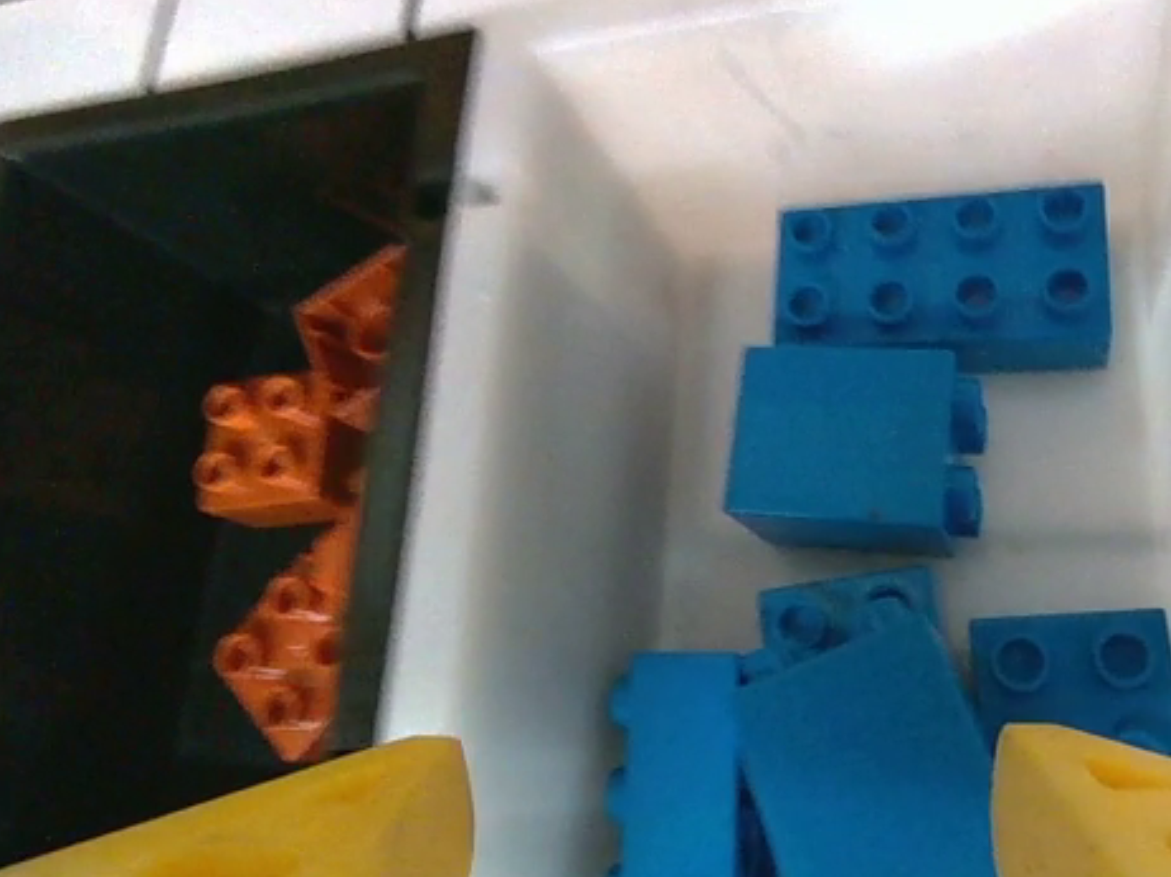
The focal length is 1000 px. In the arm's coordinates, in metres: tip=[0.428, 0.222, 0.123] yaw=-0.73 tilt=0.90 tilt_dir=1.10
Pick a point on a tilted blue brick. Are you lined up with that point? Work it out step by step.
Tilted blue brick: pixel (868, 787)
Spot straight below the gripper: (835, 796)
Gap right in the picture: about 0.004 m
Gap up in the picture: about 0.001 m
Picture right, in the arm's axes = (cos(yaw), sin(yaw)) = (cos(-0.73), sin(-0.73)) = (0.745, -0.667)
Picture up, in the arm's axes = (-sin(yaw), cos(yaw)) = (0.667, 0.745)
Move = gap right * picture right + gap up * picture up = 0.004 * (0.745, -0.667) + 0.001 * (0.667, 0.745) = (0.004, -0.002) m
New position = tip + move = (0.428, 0.222) + (0.004, -0.002) = (0.432, 0.220) m
Distance to move = sqrt(0.004^2 + (-0.002)^2) = 0.004 m
Lined up (within 0.02 m)? 0.004 < 0.02, so yes
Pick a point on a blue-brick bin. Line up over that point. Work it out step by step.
Blue-brick bin: pixel (629, 178)
Spot straight below the gripper: (835, 796)
Gap right in the picture: about -0.035 m
Gap up in the picture: about 0.115 m
Picture right, in the arm's axes = (cos(yaw), sin(yaw)) = (cos(-0.73), sin(-0.73)) = (0.745, -0.667)
Picture up, in the arm's axes = (-sin(yaw), cos(yaw)) = (0.667, 0.745)
Move = gap right * picture right + gap up * picture up = -0.035 * (0.745, -0.667) + 0.115 * (0.667, 0.745) = (0.051, 0.109) m
New position = tip + move = (0.428, 0.222) + (0.051, 0.109) = (0.479, 0.331) m
Distance to move = sqrt(0.051^2 + 0.109^2) = 0.120 m
Lined up to begin with (within 0.02 m)? 0.120 >= 0.02, so no
